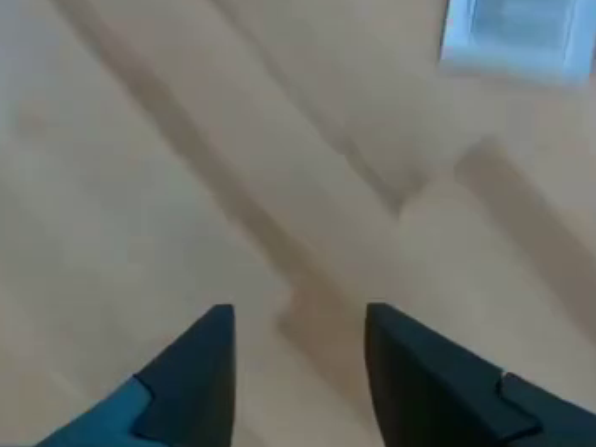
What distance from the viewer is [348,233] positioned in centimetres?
19.4

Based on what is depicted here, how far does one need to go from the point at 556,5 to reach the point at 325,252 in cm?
11.6

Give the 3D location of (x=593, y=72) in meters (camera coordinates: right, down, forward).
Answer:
(0.102, -0.052, 0.199)

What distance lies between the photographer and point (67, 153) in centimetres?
18.9

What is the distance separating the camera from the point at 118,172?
19.0 cm

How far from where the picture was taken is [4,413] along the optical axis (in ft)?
0.613

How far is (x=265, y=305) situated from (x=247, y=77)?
0.079 meters

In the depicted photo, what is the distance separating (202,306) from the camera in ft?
0.627

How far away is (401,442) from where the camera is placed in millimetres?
89

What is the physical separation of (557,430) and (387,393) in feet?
0.115

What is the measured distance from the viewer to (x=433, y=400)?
3.05 inches

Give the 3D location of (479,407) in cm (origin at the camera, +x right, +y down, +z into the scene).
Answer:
(2.2, 2.2, 6.8)

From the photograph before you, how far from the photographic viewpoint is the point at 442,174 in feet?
0.643

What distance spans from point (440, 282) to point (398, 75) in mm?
73

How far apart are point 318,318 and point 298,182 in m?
0.048

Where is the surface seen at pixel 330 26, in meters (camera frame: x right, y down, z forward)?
(0.011, -0.068, 0.194)

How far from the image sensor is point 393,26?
0.195m

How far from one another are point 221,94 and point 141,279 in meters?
0.070
